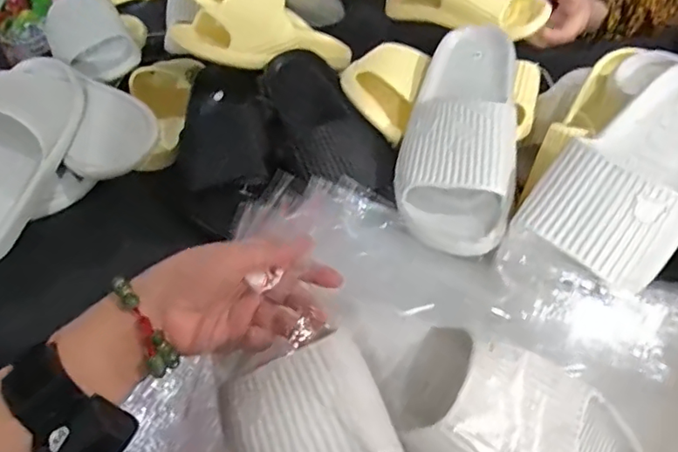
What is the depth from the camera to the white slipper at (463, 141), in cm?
55.2
